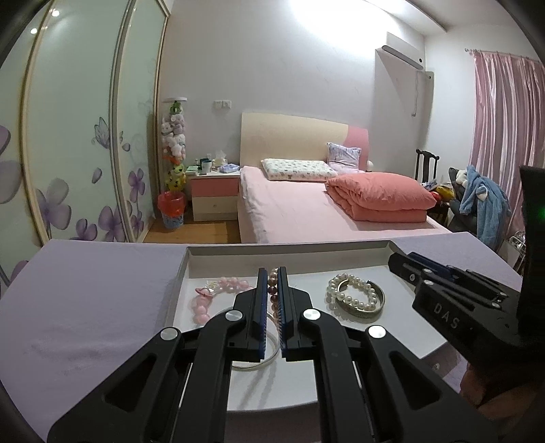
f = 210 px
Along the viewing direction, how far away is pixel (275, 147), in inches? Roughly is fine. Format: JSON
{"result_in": 81}
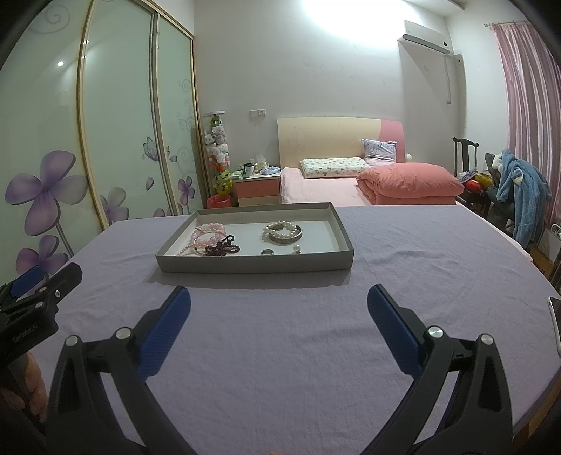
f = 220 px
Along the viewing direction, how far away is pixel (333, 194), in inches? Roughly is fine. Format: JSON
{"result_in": 60}
